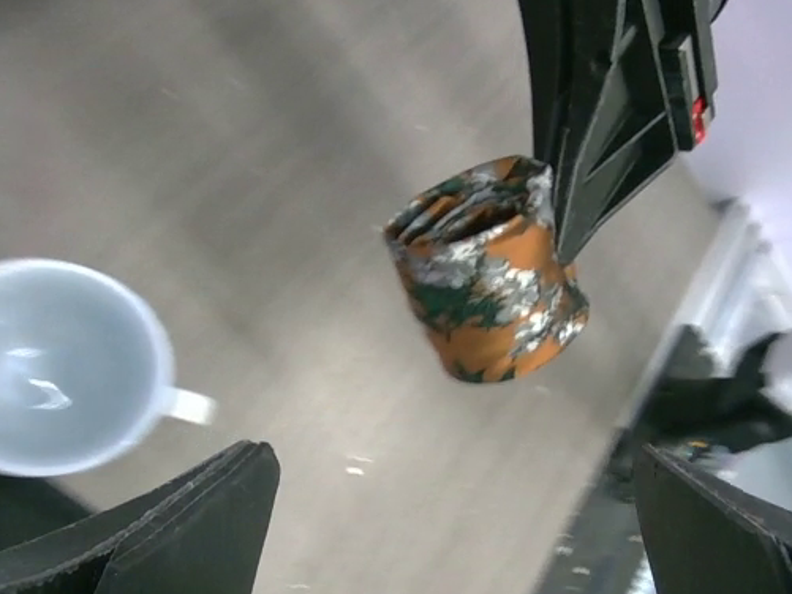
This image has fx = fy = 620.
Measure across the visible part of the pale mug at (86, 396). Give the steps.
True size ~ 8.1 cm
Edge pixels: (86, 267), (86, 469)
Size in pixels = 469 - 267 = 202 px
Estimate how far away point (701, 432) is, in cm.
56.2
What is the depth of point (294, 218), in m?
0.410
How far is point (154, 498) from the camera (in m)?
0.100
